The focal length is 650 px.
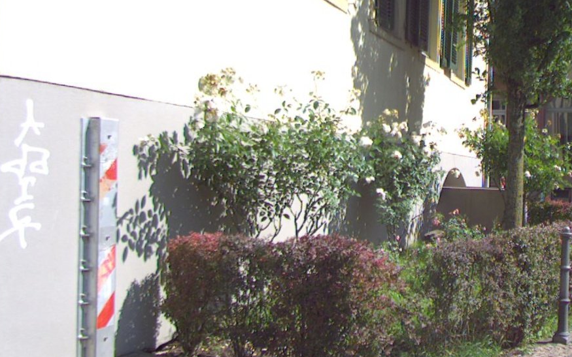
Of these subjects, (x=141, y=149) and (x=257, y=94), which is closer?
(x=141, y=149)

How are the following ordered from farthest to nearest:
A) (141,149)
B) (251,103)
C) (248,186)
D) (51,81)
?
(251,103) > (248,186) > (141,149) > (51,81)

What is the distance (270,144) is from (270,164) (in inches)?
5.8

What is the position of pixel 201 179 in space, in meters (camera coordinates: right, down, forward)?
(-0.62, 0.01, 5.09)

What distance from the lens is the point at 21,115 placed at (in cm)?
373

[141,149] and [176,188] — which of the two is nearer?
[141,149]

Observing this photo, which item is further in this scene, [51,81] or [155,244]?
[155,244]

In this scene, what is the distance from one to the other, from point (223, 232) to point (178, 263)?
1004 millimetres

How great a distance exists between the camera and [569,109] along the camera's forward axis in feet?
73.2

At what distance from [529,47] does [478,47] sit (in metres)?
1.00

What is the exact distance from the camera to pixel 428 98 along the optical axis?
1029 cm

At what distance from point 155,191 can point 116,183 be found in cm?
42

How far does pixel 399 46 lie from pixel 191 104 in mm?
4672

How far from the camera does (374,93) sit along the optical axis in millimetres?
8145

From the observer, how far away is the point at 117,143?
165 inches

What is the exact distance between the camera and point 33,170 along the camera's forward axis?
3.82 m

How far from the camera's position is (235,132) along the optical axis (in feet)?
14.8

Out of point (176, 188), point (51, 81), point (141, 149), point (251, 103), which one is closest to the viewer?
point (51, 81)

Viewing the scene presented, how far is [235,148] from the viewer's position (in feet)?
15.6

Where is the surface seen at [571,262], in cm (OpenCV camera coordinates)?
(264, 75, 571)

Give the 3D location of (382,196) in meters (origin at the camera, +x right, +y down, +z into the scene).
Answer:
(1.13, 0.20, 7.42)

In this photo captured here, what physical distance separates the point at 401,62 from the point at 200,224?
16.2ft

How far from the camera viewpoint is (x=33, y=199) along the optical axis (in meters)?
3.81
